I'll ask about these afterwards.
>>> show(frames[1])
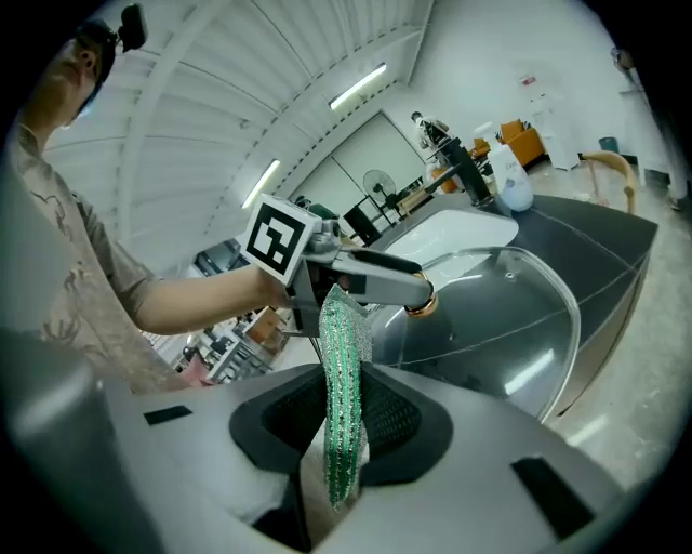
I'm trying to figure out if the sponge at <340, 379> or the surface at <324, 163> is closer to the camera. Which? The sponge at <340, 379> is in front.
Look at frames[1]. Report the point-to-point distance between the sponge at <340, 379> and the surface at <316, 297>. About 86 mm apart.
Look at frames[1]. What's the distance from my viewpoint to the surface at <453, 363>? That's 148 mm.
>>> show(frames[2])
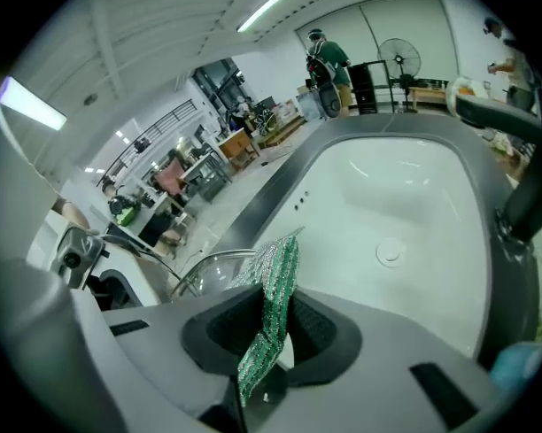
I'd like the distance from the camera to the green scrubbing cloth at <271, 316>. I'd say 86 mm.
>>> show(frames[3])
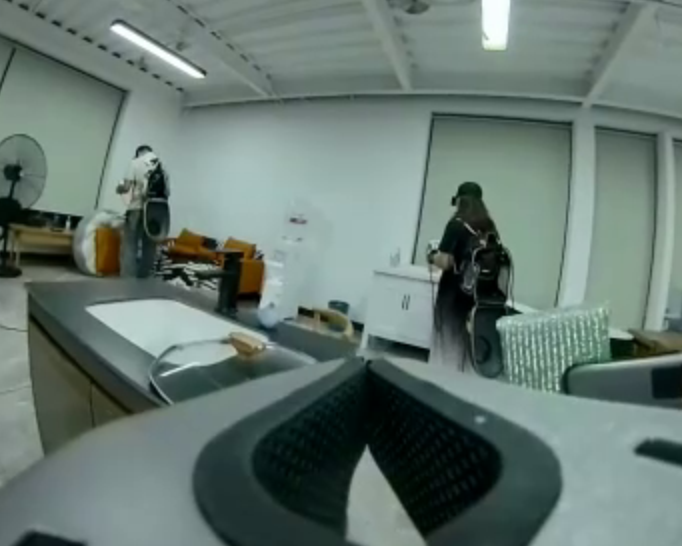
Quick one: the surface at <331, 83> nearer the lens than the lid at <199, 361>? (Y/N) N
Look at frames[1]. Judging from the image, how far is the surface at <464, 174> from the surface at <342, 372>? It's about 500 mm.
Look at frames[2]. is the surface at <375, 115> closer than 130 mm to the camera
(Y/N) N
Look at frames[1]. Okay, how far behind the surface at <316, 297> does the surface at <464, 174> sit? Approximately 160 mm.
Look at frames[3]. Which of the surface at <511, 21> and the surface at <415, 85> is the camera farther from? It would be the surface at <415, 85>.
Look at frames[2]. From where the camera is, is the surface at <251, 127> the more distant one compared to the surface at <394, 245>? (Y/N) Y
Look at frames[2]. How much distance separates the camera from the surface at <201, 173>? 2789 mm from the camera.
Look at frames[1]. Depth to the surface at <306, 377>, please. It's roughly 80 mm from the lens.
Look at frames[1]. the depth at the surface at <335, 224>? About 190 mm from the camera.
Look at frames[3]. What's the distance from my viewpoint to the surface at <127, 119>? About 3547 mm.
